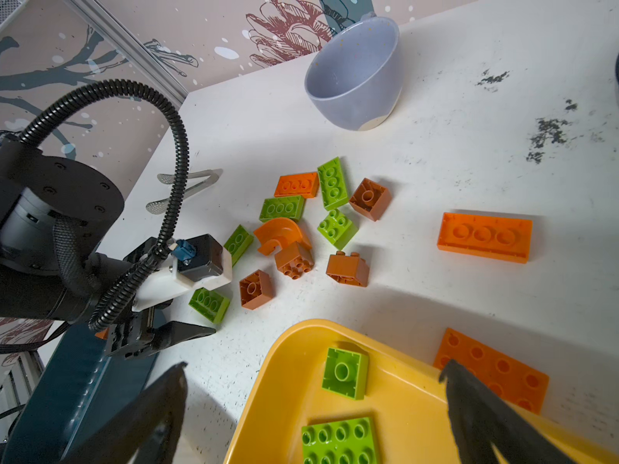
**Where should a robot be, left or right of the yellow tray at (404, 403), to pull it away from the side edge of the picture it's nearest?**
left

**To tow the orange plate at (481, 236) toward the nearer side edge of the picture, do you pull it right?**
yes

**If the yellow tray at (404, 403) were knocked straight sideways toward the closer of the photo's left and right edges, which edge would it head for, right or left?**
right

